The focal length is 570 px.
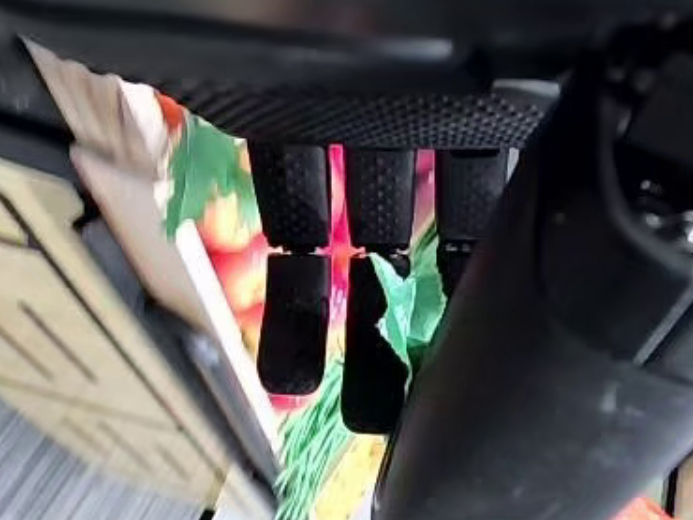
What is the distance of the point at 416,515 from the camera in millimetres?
73

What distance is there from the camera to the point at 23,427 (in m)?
1.204

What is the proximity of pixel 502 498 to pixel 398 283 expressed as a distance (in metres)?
0.083

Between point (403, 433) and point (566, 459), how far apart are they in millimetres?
23

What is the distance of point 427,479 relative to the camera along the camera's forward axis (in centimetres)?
6.9

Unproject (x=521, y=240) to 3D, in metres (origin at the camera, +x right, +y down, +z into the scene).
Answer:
(0.016, -0.002, 0.051)

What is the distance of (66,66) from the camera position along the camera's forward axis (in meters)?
0.296

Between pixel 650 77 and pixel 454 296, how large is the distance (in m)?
0.029

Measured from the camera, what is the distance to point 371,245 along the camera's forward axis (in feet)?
0.497

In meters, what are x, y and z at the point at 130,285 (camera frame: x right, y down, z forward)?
(-0.163, 0.021, 0.468)

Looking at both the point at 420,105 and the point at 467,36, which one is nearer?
the point at 467,36

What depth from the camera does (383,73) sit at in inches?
2.13

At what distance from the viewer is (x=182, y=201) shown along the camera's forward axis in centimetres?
32.3

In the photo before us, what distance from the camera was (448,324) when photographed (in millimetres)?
62

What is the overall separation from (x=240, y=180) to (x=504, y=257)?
0.294 metres

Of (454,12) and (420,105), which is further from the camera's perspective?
(420,105)

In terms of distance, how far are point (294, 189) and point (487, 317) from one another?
0.093m

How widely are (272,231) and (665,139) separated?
4.44 inches

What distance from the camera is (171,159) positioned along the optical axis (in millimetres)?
329

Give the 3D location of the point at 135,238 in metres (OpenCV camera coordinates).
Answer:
(-0.134, -0.013, 0.399)
